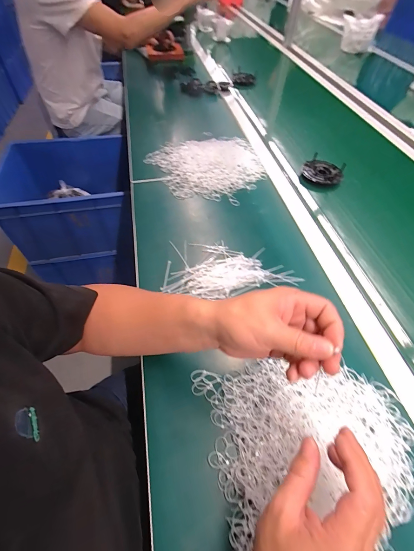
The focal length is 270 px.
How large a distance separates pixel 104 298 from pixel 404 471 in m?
0.418

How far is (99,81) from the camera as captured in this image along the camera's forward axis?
1.168 m

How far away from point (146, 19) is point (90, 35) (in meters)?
0.229

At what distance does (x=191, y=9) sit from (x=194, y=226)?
104.1 centimetres

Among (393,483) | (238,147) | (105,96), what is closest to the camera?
(393,483)

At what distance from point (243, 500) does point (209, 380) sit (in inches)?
5.30

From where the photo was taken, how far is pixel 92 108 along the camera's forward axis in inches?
45.51

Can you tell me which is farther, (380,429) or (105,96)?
(105,96)

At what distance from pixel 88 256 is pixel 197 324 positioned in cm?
95.6

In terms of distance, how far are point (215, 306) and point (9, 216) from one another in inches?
36.11

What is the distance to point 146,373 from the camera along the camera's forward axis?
37.2 centimetres

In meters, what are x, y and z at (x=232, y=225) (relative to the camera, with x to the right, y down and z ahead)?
(0.054, -0.108, 0.571)

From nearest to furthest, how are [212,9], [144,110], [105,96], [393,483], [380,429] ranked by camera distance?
[393,483], [380,429], [144,110], [105,96], [212,9]

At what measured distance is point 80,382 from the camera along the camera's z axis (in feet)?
1.678

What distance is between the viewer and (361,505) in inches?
7.57

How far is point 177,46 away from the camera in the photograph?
1.148 m

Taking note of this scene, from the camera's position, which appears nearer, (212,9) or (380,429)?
(380,429)

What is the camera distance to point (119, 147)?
114.8 cm

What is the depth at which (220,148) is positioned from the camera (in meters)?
0.720

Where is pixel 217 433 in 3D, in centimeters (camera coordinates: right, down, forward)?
(1.4, 20.1, 33.8)

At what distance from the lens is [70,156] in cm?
116.6

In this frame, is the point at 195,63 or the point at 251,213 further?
the point at 195,63

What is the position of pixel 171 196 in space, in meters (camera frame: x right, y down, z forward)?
(-0.083, -0.187, 0.627)
